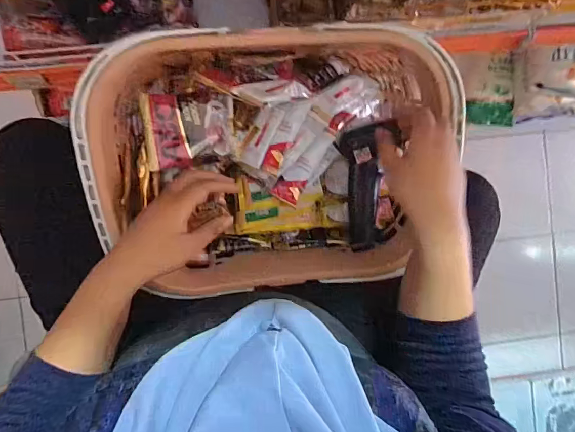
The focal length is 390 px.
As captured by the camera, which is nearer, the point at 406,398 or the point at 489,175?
the point at 406,398

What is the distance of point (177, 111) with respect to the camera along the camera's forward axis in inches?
17.65

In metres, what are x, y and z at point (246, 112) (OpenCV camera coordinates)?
(-0.052, -0.130, 0.490)

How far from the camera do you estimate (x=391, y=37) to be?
0.404 meters

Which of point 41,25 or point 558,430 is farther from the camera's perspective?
point 558,430

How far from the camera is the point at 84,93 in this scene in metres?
0.374

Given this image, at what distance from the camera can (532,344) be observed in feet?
4.082

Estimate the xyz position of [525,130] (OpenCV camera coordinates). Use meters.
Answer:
(0.716, -0.256, 1.168)

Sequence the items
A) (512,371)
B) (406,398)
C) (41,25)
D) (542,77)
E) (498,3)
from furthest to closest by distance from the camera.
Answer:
(512,371) > (542,77) > (498,3) > (41,25) > (406,398)

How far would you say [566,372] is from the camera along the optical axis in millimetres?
1052

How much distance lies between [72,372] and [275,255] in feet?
0.907

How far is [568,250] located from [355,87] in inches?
51.30

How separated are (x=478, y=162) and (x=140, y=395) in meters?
1.377

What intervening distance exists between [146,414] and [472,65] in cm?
104.7

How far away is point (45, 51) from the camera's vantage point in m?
0.545

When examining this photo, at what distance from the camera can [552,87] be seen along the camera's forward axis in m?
0.884

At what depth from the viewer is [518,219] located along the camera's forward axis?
4.146ft

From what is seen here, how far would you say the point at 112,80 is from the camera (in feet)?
1.261

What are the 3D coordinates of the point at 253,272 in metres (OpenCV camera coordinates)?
(-0.046, 0.075, 0.518)

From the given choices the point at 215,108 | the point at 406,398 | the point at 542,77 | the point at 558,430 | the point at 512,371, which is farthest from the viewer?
the point at 512,371

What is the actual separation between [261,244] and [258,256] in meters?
0.018

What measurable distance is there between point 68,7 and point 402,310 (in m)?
0.574

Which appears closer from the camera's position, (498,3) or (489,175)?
(498,3)
